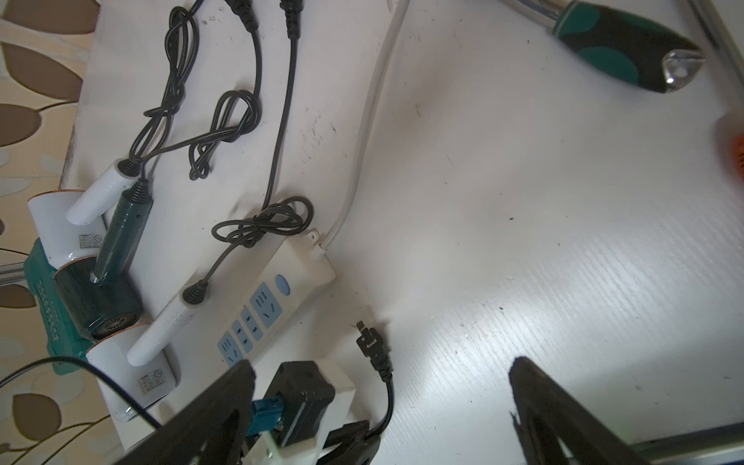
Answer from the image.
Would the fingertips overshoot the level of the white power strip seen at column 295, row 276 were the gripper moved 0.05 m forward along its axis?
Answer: No.
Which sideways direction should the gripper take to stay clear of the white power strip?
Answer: Right.
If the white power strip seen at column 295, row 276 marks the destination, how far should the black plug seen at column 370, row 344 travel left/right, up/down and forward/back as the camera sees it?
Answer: Left: 0.067 m, up: 0.053 m and forward: 0.009 m.
